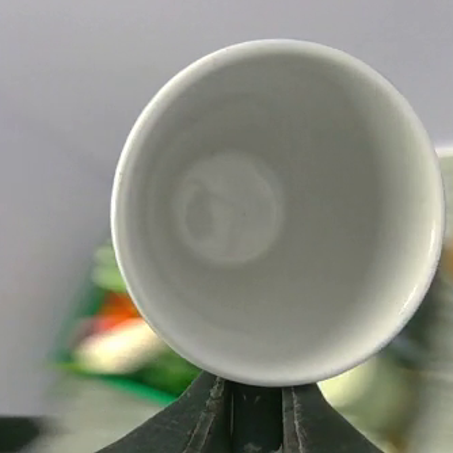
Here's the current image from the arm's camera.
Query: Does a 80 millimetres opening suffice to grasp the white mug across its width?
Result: Yes
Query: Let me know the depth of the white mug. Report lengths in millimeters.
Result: Estimated at 163 millimetres.
